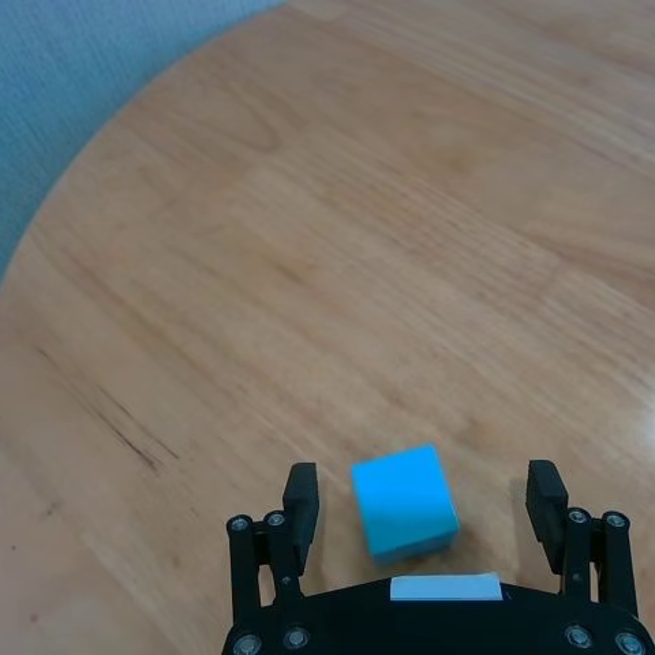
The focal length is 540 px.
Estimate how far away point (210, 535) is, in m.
0.199
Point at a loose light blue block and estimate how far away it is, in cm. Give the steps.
Position in the image: (401, 498)
Edge pixels: (361, 514), (450, 492)
Apparent size = √((450 − 361)² + (514 − 492)²) = 92 px
Actual size ≈ 3.0 cm
Distance = focal length × actual size / apparent size = 540 × 3.0 / 92 = 17.6 cm
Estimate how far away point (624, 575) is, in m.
0.127
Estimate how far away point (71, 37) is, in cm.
31.7
